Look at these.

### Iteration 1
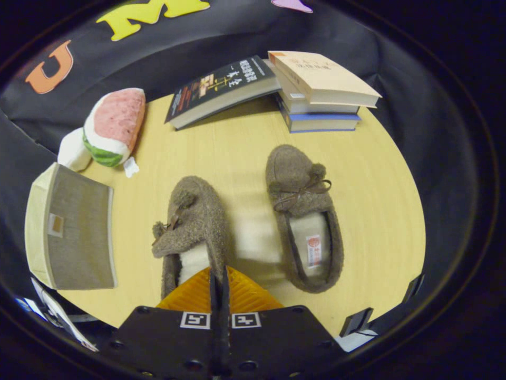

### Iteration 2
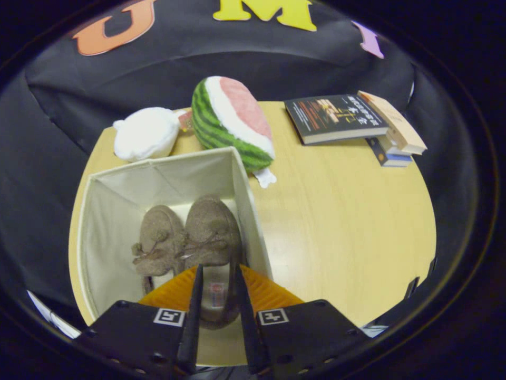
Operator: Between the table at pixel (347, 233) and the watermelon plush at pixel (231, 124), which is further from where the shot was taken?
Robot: the table
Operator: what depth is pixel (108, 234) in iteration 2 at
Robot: 15.7 cm
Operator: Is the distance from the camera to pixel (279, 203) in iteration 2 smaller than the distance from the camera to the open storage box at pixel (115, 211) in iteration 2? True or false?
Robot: false
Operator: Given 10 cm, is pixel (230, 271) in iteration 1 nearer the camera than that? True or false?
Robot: false
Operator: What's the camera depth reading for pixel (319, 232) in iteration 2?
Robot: 30.4 cm
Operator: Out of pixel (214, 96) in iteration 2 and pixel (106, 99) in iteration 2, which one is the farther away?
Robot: pixel (106, 99) in iteration 2
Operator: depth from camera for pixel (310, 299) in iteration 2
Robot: 23.5 cm
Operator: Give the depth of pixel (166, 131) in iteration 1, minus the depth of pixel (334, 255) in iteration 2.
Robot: 8.4 cm
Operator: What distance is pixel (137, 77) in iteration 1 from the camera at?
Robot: 38.1 cm
